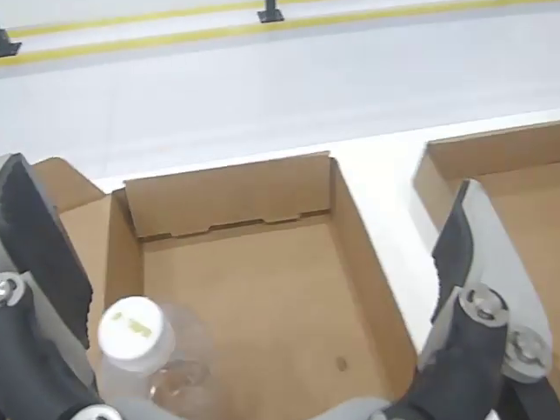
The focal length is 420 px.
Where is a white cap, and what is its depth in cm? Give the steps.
Position in the image: (136, 337)
Endpoints: (116, 303), (153, 371)
Apparent size = sqrt((153 - 116)^2 + (371 - 303)^2) = 77 px
True size ≈ 3.4 cm
Distance from the camera = focal length * true size / apparent size = 420 * 3.4 / 77 = 18.5 cm
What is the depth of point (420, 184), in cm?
43.9
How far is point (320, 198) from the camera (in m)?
0.425
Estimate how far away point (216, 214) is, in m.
0.419
